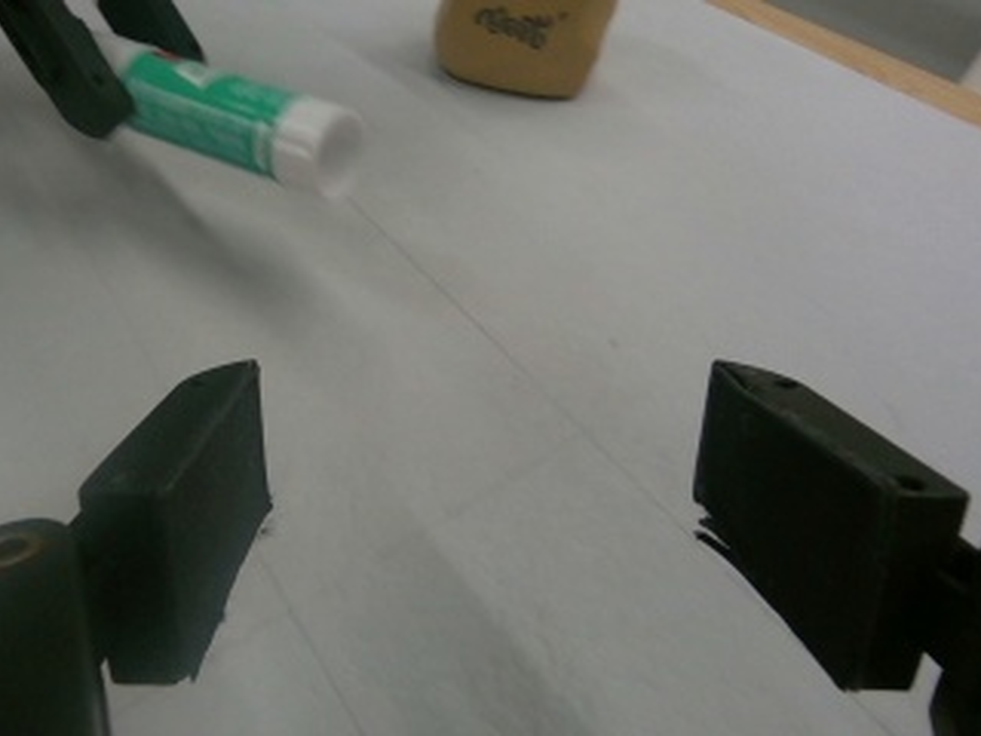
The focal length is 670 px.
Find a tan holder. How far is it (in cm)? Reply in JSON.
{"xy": [522, 41], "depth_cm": 29.4}
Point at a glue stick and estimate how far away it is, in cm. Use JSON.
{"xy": [234, 121], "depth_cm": 18.0}
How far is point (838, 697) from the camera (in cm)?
14.7
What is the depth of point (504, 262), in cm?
23.5
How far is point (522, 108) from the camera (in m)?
0.309
